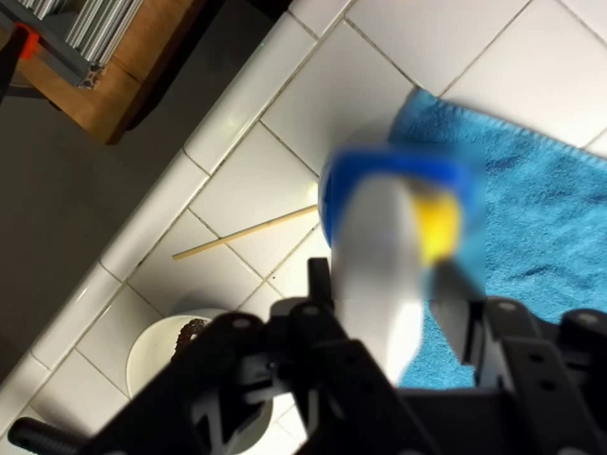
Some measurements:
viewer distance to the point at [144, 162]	152.0 centimetres
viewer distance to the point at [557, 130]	37.5 centimetres
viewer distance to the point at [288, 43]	40.0 centimetres
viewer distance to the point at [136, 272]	48.5 centimetres
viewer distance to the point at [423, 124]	38.9 centimetres
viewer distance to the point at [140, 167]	152.8 centimetres
